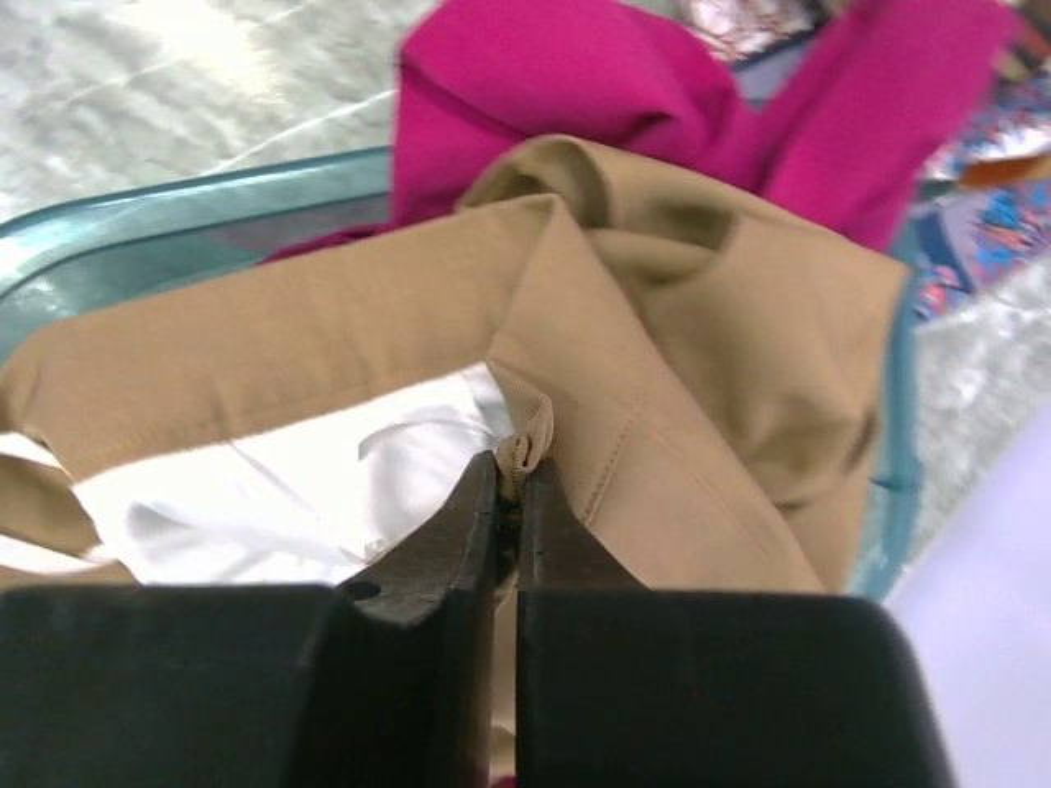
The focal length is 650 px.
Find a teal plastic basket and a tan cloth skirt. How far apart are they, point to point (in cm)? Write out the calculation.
Teal plastic basket: at (148, 220), depth ≈ 17.9 cm
Tan cloth skirt: at (706, 378), depth ≈ 20.6 cm
Gap in the image plane ≈ 16.9 cm
Depth gap = 20.6 − 17.9 = 2.7 cm
Distance = √(gap in the image plane² + depth gap²) = √(16.9² + 2.7²) = 17.1 cm
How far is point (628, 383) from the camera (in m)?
0.160
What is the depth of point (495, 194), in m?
0.198
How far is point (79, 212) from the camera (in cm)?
17.3
